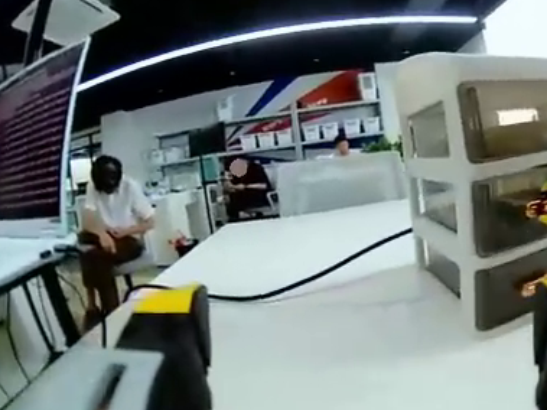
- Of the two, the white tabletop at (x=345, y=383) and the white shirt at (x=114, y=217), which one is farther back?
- the white shirt
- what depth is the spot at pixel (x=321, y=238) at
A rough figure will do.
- about 648 millimeters
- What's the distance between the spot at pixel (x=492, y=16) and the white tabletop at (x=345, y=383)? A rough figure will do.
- about 4453 millimeters
